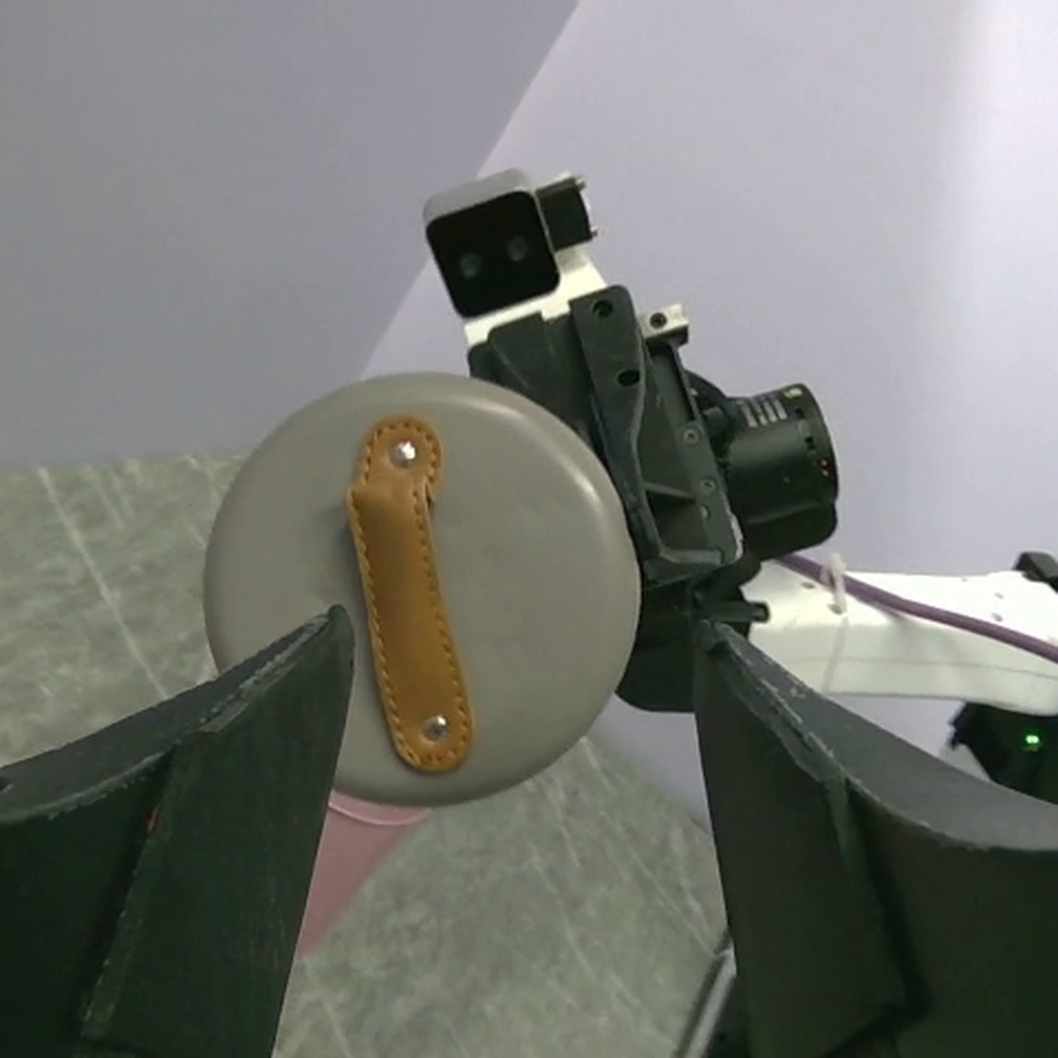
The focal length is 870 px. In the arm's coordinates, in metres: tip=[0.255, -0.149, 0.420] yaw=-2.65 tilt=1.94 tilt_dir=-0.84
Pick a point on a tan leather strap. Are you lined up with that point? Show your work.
Tan leather strap: pixel (408, 591)
Where the gripper would land if it went straight down: below the picture
Error right in the picture ~ -0.016 m
Error up in the picture ~ 0.042 m
Picture right, in the arm's axes = (cos(yaw), sin(yaw)) = (cos(-2.65), sin(-2.65)) = (-0.882, -0.472)
Picture up, in the arm's axes = (-sin(yaw), cos(yaw)) = (0.472, -0.882)
Move = error right * picture right + error up * picture up = -0.016 * (-0.882, -0.472) + 0.042 * (0.472, -0.882) = (0.034, -0.029) m
Goal = tip + move = (0.255, -0.149) + (0.034, -0.029) = (0.289, -0.178) m
Distance to move = sqrt(0.034**2 + (-0.029)**2) = 0.045 m
Lined up (within 0.02 m)? 0.045 >= 0.02, so no
